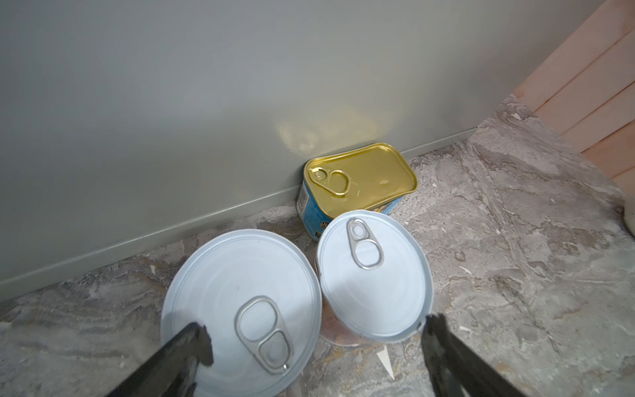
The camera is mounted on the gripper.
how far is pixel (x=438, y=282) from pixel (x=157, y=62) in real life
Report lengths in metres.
The distance is about 0.249 m.
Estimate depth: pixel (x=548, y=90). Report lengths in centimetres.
I'd say 48.5 cm.
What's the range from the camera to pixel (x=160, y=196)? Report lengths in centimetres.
Roughly 13.3 cm.
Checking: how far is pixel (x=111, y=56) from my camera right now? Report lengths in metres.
The camera is 0.074 m from pixel (x=111, y=56).
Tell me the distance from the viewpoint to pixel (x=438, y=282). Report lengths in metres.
It's about 0.212 m away.
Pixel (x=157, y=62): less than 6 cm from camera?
nope
